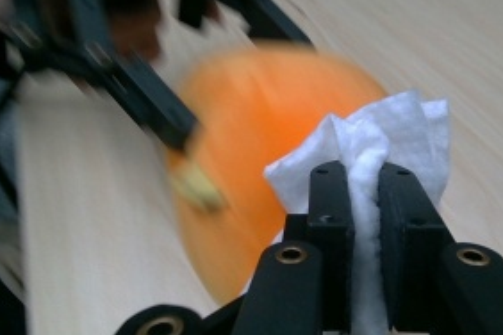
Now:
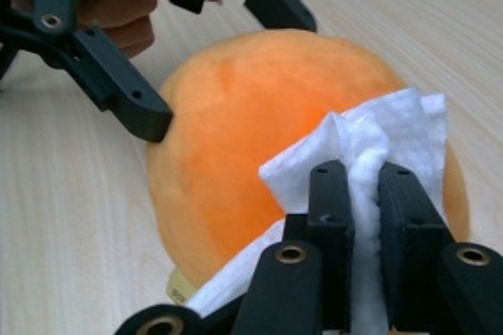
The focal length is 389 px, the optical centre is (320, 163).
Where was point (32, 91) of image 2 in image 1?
[52, 102]
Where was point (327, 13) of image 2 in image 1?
[331, 27]
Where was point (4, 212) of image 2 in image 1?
[28, 211]
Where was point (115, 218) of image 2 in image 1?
[134, 217]
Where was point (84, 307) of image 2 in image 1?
[108, 299]
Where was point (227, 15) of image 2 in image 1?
[236, 27]
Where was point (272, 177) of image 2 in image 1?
moved
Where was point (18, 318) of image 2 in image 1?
[46, 308]
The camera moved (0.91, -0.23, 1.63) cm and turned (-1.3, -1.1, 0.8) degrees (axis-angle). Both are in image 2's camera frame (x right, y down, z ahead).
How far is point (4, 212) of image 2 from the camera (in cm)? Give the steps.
Match in image 1: (28, 211)
Lens distortion: small
Without the rotation = (28, 211) rotated by (1.3, 1.1, -0.8) degrees = (41, 205)
Parallax in x = 41 - 4 = 37 px
Pixels from centre = 41 - 320 = -279 px
Depth = (focal length * move right - pixels from centre * move ahead) / parallax = (389 * 0.91 - (-279) * 1.63) / 37 = (353.99 - (-454.77)) / 37 = 808.76 / 37 = 21.9 cm
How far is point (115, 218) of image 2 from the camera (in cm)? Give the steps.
Match in image 1: (134, 217)
Lens distortion: small
Without the rotation = (134, 217) rotated by (1.3, 1.1, -0.8) degrees = (144, 210)
Parallax in x = 144 - 115 = 29 px
Pixels from centre = 144 - 320 = -176 px
Depth = (focal length * move right - pixels from centre * move ahead) / parallax = (389 * 0.91 - (-176) * 1.63) / 29 = (353.99 - (-286.88)) / 29 = 640.87 / 29 = 22.1 cm
